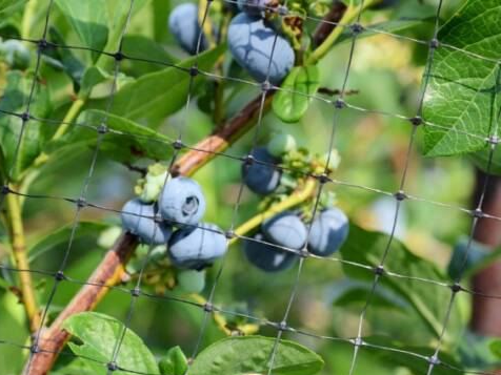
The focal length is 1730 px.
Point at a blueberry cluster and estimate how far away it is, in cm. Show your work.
Position in the image: (287, 223)
Edge pixels: (262, 147), (300, 249)
Apparent size = sqrt((300 - 262)^2 + (249 - 147)^2) = 109 px
Physical size ≈ 2.4 cm
Depth = focal length * physical size / apparent size = 1730 * 2.4 / 109 = 38.1 cm
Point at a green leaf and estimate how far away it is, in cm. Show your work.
Position in the image: (154, 92)
Edge pixels: (91, 107), (223, 51)
Apparent size = sqrt((223 - 91)^2 + (107 - 51)^2) = 143 px
Physical size ≈ 3.2 cm
Depth = focal length * physical size / apparent size = 1730 * 3.2 / 143 = 38.7 cm
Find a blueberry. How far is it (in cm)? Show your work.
Position in the image: (259, 48)
Edge pixels: (232, 20), (285, 76)
Apparent size = sqrt((285 - 232)^2 + (76 - 20)^2) = 77 px
Physical size ≈ 1.7 cm
Depth = focal length * physical size / apparent size = 1730 * 1.7 / 77 = 38.2 cm
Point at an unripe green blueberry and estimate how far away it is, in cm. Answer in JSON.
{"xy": [152, 183], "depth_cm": 36.6}
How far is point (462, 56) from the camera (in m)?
0.36
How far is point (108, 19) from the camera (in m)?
0.39
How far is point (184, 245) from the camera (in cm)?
36.5
